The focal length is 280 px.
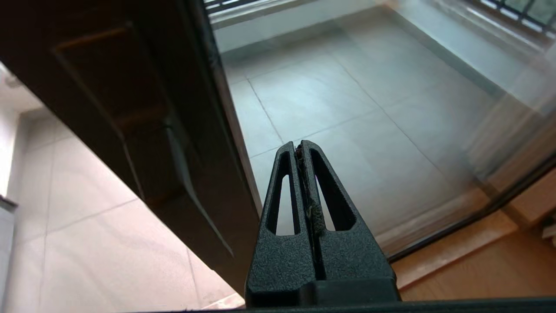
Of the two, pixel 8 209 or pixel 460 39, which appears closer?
pixel 8 209

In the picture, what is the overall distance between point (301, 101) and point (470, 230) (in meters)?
0.991

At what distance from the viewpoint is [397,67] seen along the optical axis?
1672 mm

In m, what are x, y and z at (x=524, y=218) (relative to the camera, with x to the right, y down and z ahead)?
(0.979, 0.242, 1.096)

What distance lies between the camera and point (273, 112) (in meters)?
1.518

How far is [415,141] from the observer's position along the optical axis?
4.607ft

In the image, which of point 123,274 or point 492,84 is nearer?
point 123,274

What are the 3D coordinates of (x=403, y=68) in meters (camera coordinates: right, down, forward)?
(0.748, -0.542, 1.667)

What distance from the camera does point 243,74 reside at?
1.681m

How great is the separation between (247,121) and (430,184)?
0.954m

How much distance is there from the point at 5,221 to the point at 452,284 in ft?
6.141

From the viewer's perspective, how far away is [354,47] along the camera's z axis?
5.778ft

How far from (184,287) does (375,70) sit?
1.517m

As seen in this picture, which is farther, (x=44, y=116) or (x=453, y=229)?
(x=44, y=116)

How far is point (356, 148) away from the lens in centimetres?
139.4

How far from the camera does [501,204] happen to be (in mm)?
1147

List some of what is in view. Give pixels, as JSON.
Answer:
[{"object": "dark stile", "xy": [200, 110]}, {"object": "glass", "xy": [369, 100]}]

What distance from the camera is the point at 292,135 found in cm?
140.7
